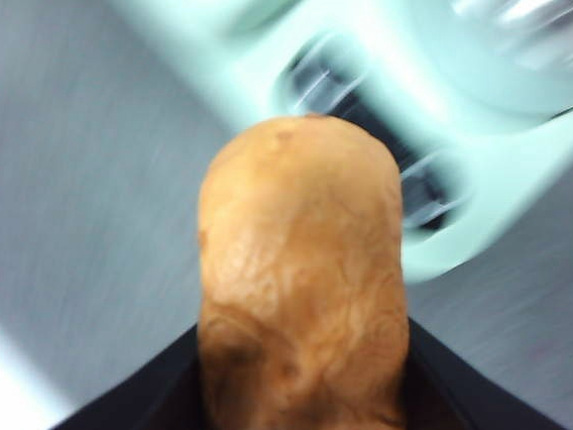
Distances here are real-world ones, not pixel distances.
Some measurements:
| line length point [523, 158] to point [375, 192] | 219 mm |
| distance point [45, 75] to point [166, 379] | 301 mm |
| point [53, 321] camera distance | 305 mm |
